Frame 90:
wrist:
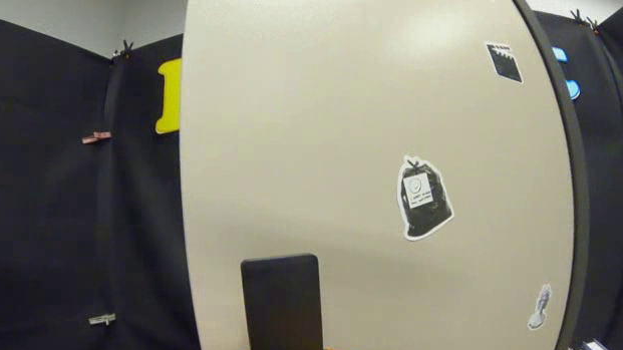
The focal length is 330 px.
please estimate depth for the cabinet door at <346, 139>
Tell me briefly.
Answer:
Approximately 6.7 inches.
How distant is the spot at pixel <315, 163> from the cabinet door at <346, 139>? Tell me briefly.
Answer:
They're about 0.9 inches apart.
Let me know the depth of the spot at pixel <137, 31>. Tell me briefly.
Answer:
That's 42.1 inches.
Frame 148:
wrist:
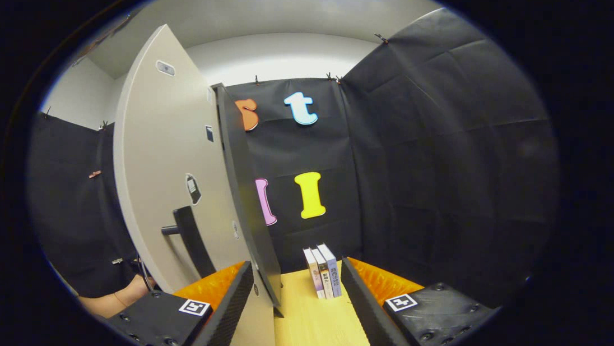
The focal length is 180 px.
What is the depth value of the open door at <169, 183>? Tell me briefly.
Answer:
Looks like 5.9 inches.
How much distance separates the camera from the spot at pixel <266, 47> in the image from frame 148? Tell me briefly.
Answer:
Roughly 45.6 inches from the viewpoint.
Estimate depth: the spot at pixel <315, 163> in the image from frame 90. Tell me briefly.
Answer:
Close to 6.6 inches.
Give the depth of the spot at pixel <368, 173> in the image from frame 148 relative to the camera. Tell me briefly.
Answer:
Around 41.8 inches.
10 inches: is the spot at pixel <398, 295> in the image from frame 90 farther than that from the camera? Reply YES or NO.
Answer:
NO
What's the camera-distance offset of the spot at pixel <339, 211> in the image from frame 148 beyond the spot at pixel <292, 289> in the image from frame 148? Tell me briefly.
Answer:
I'd say 18.2 inches.
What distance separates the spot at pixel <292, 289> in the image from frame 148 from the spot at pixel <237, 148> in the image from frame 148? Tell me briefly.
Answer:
Estimated: 28.0 inches.
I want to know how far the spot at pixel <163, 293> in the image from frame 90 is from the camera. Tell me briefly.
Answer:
The depth is 32.8 inches.
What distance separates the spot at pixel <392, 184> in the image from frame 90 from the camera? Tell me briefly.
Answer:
Roughly 6.5 inches.
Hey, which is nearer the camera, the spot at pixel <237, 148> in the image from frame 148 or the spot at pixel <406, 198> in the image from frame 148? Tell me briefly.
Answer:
Should be the spot at pixel <237, 148> in the image from frame 148.
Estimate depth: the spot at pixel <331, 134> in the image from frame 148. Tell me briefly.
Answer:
It's 45.2 inches away.
